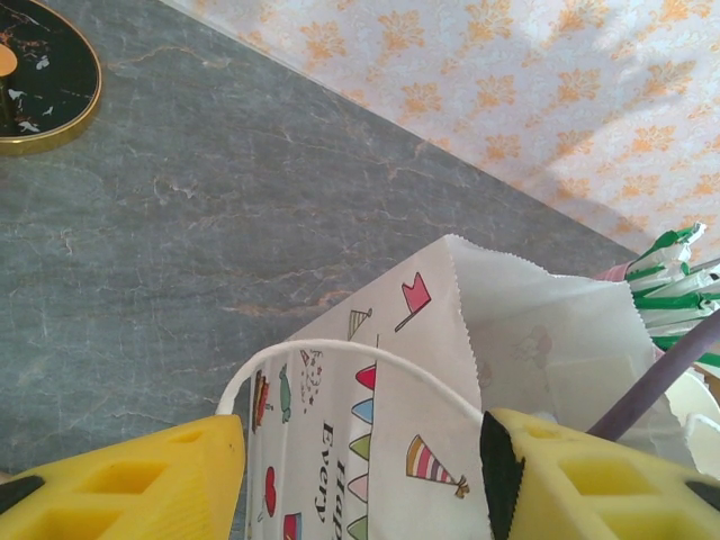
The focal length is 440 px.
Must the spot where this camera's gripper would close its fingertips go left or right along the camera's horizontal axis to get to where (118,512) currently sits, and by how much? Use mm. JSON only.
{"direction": "left", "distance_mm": 32}

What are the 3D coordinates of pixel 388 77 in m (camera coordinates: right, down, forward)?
(0.043, -0.245, 0.558)

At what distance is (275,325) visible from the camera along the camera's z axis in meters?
0.409

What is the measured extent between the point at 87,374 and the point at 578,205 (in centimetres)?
70.2

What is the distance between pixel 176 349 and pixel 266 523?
16.8 cm

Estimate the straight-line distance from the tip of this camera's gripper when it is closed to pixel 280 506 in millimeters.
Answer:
167

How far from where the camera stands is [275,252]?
436mm

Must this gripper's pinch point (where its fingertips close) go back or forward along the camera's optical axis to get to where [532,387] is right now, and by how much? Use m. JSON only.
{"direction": "forward", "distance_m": 0.110}

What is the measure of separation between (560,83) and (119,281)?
529mm

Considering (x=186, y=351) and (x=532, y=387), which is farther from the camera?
(x=186, y=351)

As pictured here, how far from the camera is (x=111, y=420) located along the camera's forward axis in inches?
12.71

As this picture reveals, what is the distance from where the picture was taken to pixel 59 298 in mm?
334

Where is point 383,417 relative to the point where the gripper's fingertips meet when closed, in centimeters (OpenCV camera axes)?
(0.9, 1.7, 6.2)

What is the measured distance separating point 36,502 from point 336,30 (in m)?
0.551

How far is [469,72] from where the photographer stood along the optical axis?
537 mm

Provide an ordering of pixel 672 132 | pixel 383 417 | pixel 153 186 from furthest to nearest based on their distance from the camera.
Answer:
pixel 672 132 → pixel 153 186 → pixel 383 417

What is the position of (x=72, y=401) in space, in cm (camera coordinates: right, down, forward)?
(-20.3, 9.4, 31.5)

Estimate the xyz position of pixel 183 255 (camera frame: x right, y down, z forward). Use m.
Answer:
(-0.151, -0.013, 0.392)

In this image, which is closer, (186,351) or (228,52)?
(186,351)

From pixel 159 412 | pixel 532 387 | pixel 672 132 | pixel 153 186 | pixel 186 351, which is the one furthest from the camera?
pixel 672 132

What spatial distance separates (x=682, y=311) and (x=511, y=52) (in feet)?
1.084

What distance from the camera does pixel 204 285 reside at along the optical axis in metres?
0.391

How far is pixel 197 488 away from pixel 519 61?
56.8 centimetres

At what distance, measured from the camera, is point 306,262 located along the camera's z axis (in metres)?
0.449

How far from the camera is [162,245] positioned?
386 millimetres

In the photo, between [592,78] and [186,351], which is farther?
[592,78]

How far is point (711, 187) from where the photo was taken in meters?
0.637
